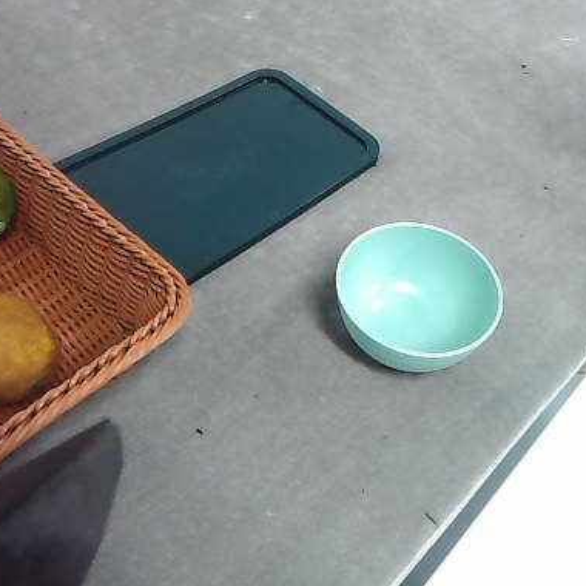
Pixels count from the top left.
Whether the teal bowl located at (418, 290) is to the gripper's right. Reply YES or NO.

YES

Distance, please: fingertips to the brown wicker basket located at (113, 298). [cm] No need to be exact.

40

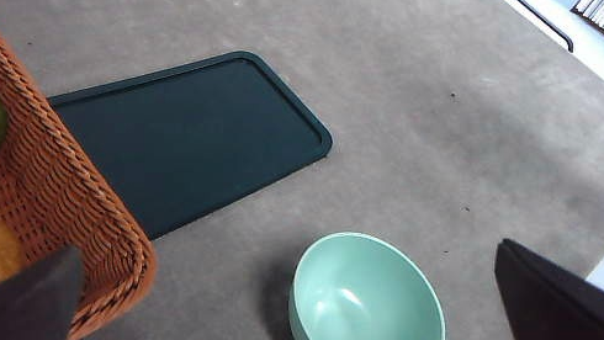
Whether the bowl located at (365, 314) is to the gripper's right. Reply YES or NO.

YES

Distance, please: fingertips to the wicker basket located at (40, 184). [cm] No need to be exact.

34

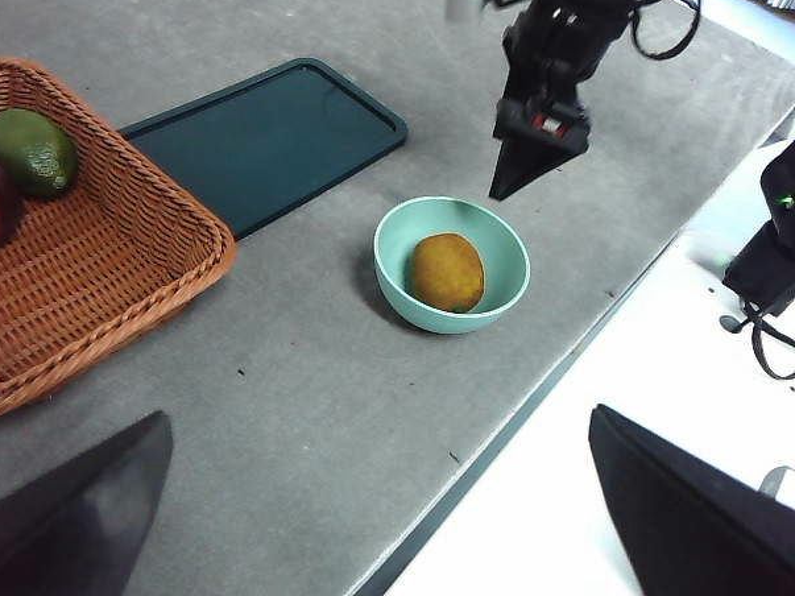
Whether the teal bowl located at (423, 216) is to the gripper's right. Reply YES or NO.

YES

